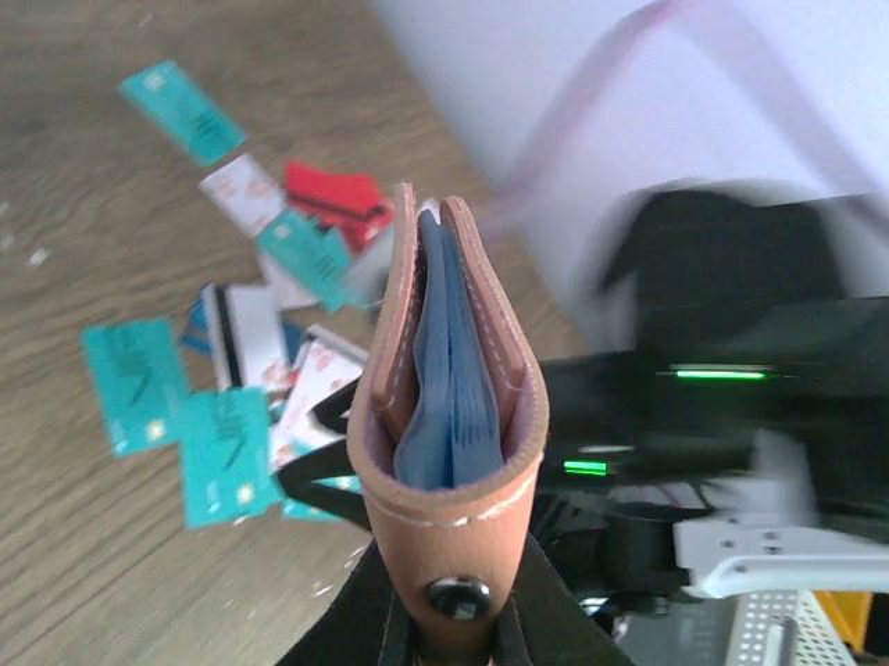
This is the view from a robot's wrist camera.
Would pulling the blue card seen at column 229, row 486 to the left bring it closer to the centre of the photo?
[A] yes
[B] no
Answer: [B] no
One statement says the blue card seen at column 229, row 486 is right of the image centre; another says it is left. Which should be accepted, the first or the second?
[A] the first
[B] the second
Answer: [B] the second
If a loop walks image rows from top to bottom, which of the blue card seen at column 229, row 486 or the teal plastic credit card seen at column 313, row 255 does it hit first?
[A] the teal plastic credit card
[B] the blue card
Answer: [A] the teal plastic credit card
